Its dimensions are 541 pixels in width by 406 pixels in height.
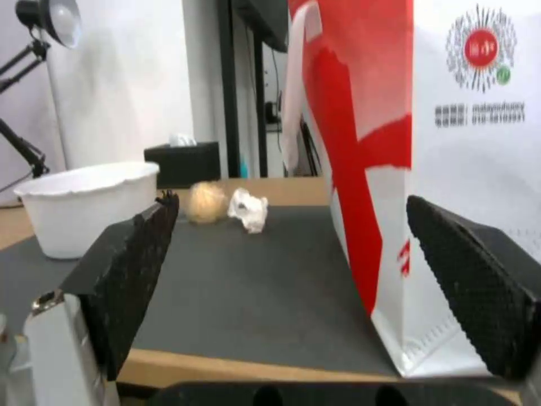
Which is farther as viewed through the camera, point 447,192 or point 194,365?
point 194,365

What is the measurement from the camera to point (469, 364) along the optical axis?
0.695ft

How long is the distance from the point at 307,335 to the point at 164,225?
0.21 meters

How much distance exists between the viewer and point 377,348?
0.25 metres

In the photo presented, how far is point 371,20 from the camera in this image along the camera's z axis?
0.21 meters

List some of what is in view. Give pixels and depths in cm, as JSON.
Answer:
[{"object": "bowl", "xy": [85, 206], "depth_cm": 42.1}]

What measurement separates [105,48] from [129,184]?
71.9 cm

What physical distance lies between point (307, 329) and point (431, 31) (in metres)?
0.22

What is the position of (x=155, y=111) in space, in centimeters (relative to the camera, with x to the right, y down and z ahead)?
(-40.2, -23.4, 96.1)

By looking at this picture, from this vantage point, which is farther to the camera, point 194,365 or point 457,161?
point 194,365

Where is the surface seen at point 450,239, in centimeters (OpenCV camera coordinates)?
(6.1, 1.0, 9.4)

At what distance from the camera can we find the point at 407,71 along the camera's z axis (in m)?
0.19

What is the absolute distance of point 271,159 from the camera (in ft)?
6.99

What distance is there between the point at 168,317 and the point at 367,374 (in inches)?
8.56

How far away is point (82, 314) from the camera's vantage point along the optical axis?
6.8cm

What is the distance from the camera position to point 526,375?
0.07 m

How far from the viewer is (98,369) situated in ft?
0.23

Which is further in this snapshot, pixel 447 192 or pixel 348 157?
pixel 348 157
